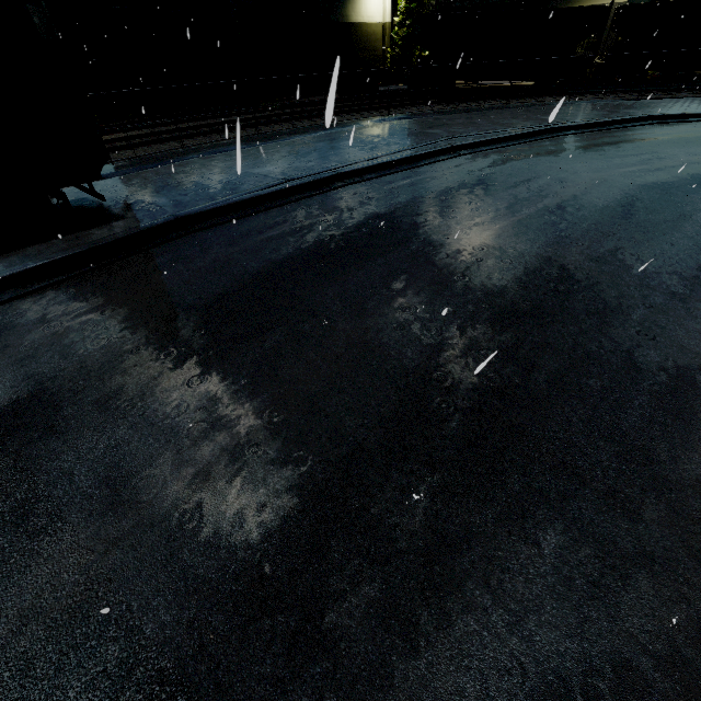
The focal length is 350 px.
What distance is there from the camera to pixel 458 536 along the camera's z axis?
2807 mm

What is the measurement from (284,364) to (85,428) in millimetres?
2230

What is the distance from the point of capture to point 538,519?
288 cm

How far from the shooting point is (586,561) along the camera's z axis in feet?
8.64

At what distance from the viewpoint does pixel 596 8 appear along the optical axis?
74.5 feet

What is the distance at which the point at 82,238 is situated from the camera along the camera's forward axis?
729 cm

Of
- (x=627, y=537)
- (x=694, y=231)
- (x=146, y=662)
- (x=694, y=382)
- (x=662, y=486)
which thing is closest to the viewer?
(x=146, y=662)

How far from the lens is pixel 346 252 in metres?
6.85

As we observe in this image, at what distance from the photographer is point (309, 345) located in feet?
15.5

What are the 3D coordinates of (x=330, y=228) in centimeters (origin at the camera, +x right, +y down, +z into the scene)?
(-45, -273, 782)

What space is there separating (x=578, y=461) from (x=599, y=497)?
1.14 feet

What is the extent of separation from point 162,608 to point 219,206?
8177mm

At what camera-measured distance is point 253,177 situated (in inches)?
406

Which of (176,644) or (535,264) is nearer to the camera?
(176,644)

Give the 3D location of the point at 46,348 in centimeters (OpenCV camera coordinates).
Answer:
(-425, -2, 490)

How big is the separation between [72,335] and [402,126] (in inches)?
637

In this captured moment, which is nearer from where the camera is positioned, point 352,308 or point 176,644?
point 176,644

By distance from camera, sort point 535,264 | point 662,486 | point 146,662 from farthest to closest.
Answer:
1. point 535,264
2. point 662,486
3. point 146,662

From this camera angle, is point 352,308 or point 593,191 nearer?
point 352,308

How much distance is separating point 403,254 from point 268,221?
11.7 ft

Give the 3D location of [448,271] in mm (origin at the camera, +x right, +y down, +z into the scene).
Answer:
(1710, -1385, 6113)

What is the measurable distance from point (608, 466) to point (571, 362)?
56.4 inches

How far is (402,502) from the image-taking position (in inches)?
120
